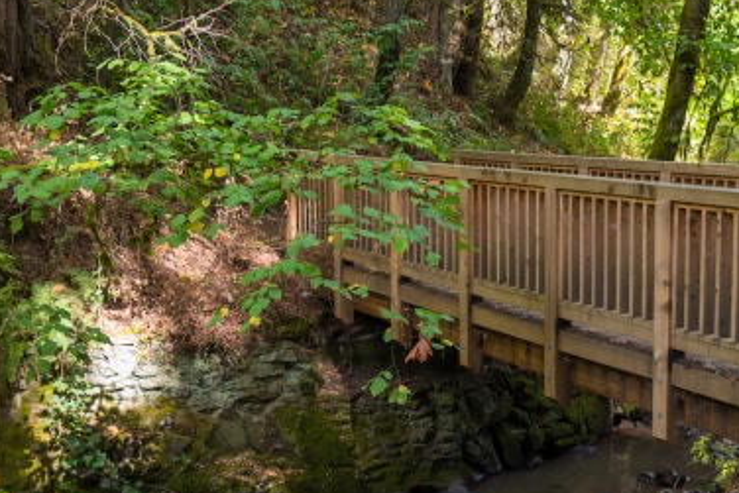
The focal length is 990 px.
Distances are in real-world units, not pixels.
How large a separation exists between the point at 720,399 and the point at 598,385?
1.29 m

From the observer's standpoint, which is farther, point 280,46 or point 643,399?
point 280,46

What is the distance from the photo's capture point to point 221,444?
9.19 metres

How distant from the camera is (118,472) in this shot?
29.4ft

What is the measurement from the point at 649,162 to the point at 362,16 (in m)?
7.17

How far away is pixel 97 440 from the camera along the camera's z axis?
29.6 feet

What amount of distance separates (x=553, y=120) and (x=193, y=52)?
7485mm

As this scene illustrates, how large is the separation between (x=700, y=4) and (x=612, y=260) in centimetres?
553

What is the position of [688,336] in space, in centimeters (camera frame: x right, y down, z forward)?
(196, 55, 587)

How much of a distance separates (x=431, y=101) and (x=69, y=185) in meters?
7.69

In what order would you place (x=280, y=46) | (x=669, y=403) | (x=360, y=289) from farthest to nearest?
(x=280, y=46)
(x=360, y=289)
(x=669, y=403)

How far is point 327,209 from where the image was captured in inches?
407

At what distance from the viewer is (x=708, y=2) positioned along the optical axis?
10.9m

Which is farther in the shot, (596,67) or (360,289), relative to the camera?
(596,67)

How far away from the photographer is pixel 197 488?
8.97 m

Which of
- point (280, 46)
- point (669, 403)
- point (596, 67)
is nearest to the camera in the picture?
point (669, 403)

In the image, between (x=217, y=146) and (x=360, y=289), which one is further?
(x=360, y=289)

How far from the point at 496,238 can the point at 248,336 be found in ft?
10.2

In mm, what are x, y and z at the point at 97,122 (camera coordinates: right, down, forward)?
(-1582, -722, 6214)

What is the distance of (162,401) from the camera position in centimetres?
928

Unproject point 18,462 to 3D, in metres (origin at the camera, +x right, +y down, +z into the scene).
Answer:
(-2.97, 1.87, 8.91)

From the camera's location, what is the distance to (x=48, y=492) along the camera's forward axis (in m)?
8.85

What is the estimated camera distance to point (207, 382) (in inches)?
373
